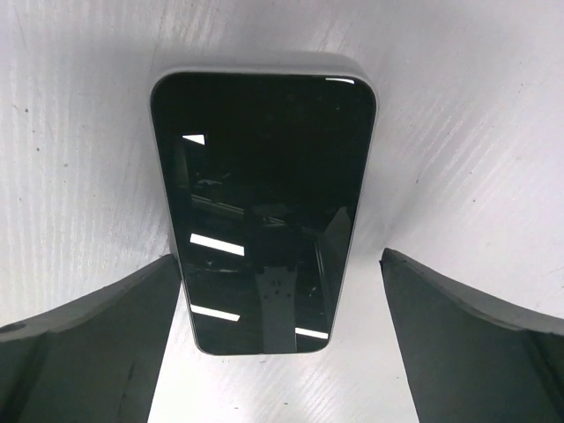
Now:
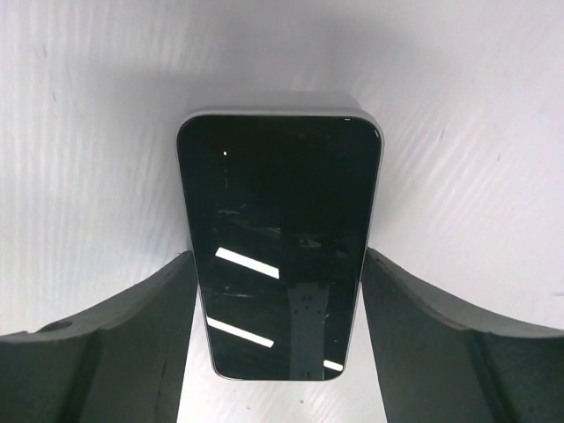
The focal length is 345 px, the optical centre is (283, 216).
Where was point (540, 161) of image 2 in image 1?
[514, 205]
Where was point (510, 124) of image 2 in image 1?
[485, 173]
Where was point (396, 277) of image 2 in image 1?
on the gripper
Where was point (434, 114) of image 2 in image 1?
[409, 164]
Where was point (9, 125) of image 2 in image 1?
out of view
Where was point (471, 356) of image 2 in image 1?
on the gripper
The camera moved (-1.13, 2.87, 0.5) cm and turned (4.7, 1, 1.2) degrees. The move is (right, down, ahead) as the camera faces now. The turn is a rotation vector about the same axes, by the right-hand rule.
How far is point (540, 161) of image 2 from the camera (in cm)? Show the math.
Same point in image 1: (514, 205)
Lens distortion: small
With the camera's turn undone = (514, 205) rotated by (-4.7, -1, -1.2) degrees = (505, 229)
Disparity in y = 229 - 161 = 68 px
Pixels from centre = 229 - 216 = 13 px
Depth = (focal length · move down - pixels from centre · move ahead) / disparity = (345 · 2.87 - 13 · 0.5) / 68 = (990.15 - 6.5) / 68 = 983.65 / 68 = 14.5 cm
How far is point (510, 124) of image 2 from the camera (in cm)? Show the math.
Same point in image 1: (485, 173)
Lens distortion: small
With the camera's turn undone = (485, 173) rotated by (-4.7, -1, -1.2) degrees = (475, 198)
Disparity in y = 198 - 124 = 74 px
Pixels from centre = 198 - 216 = -18 px
Depth = (focal length · move down - pixels from centre · move ahead) / disparity = (345 · 2.87 - (-18) · 0.5) / 74 = (990.15 - (-9)) / 74 = 999.15 / 74 = 13.5 cm
